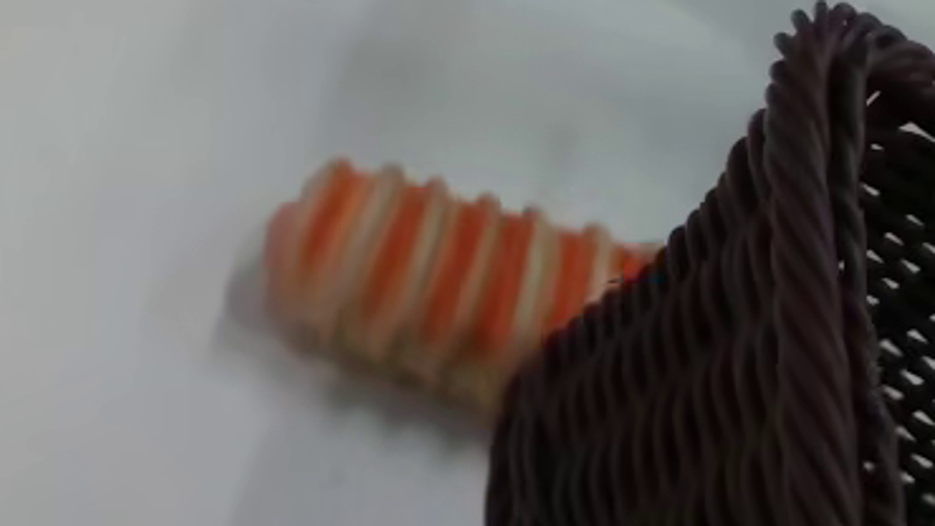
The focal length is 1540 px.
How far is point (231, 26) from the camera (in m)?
0.538
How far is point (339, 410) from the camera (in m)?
0.441
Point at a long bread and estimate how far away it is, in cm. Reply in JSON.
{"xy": [435, 276], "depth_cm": 43.4}
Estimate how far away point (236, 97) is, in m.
0.516
